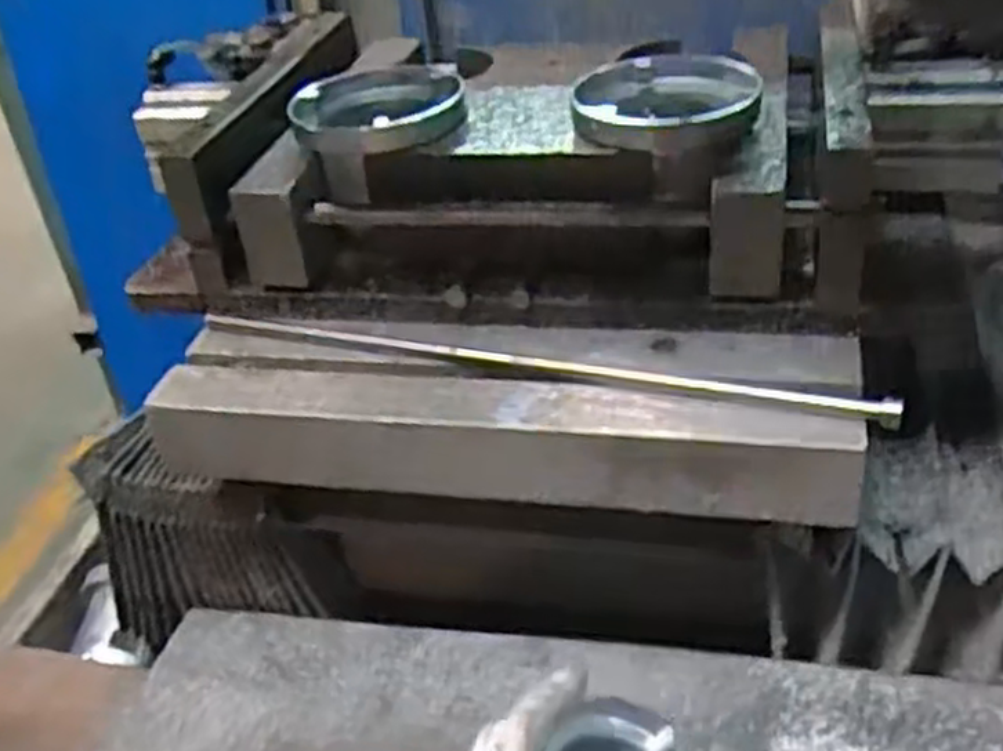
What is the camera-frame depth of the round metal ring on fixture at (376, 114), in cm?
55.9
